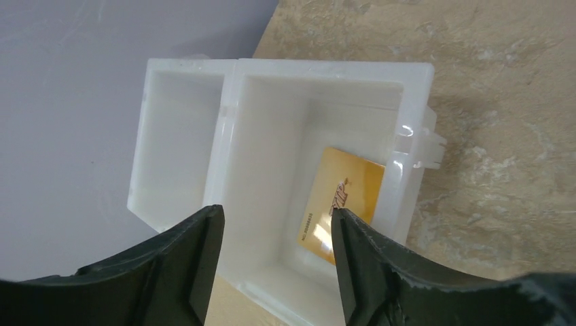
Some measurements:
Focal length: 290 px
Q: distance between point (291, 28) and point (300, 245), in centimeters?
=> Roughly 19.3 centimeters.
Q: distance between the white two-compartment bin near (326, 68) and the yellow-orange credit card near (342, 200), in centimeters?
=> Roughly 10.7 centimeters.
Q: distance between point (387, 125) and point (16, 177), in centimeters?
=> Roughly 31.4 centimeters.
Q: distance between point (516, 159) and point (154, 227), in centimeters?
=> Roughly 30.2 centimeters.
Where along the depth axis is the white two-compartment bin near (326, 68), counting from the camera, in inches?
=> I'd say 6.0 inches.
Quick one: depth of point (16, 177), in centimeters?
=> Close to 25.4 centimeters.
